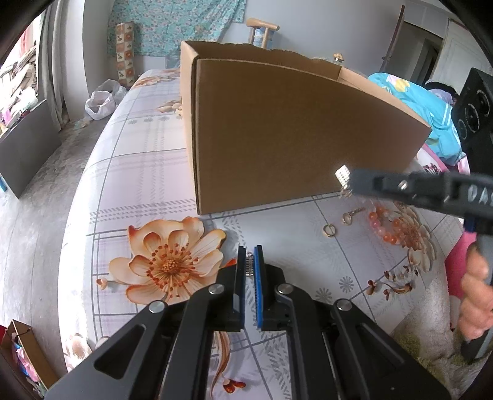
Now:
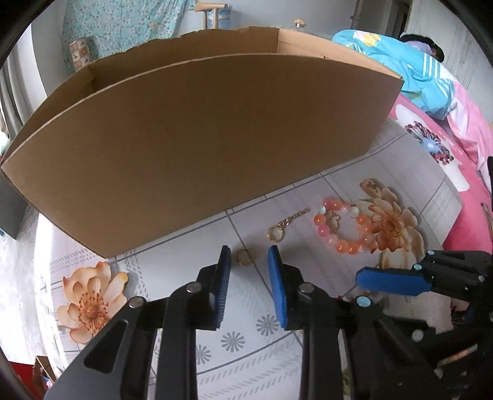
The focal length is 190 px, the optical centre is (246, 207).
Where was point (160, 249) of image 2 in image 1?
[261, 214]
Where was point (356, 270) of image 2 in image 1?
[395, 256]
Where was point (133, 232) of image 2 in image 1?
[251, 190]
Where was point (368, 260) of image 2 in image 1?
[401, 251]
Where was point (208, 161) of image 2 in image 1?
[334, 151]
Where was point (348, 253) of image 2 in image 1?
[390, 242]
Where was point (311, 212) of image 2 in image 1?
[366, 210]
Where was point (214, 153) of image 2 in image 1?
[340, 146]
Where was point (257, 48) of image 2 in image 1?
[322, 78]
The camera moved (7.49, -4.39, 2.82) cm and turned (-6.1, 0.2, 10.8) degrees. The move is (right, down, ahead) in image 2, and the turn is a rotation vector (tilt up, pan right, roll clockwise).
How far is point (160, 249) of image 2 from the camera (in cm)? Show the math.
Same point in image 1: (261, 214)
Lens distortion: too large to triangulate
Depth by eye ≈ 12.8 cm
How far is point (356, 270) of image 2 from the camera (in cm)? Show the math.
Same point in image 1: (395, 256)
Lens distortion: too large to triangulate
Depth by eye ≈ 12.5 cm
